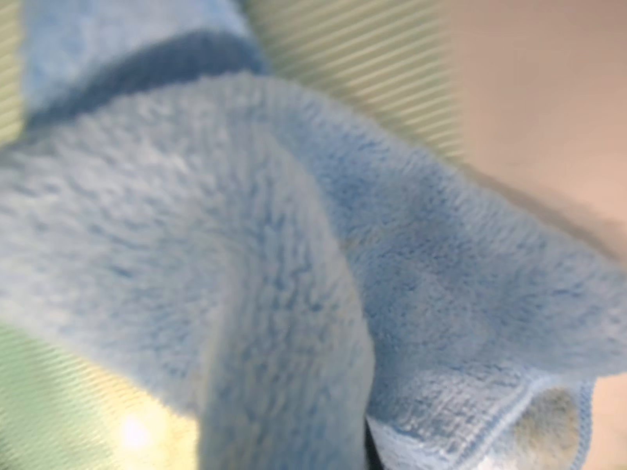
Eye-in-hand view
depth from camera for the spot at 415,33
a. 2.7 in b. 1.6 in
a.
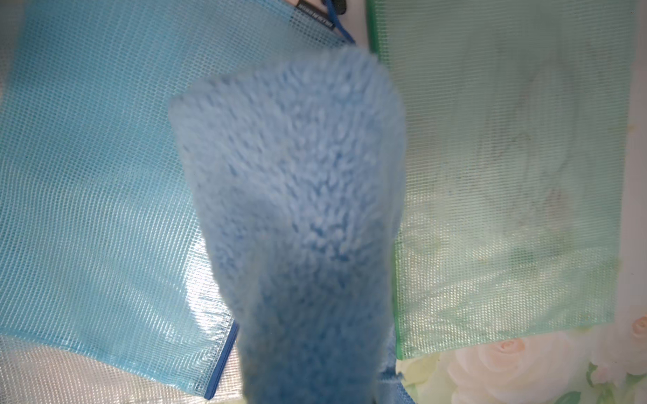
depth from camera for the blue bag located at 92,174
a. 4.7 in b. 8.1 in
b.
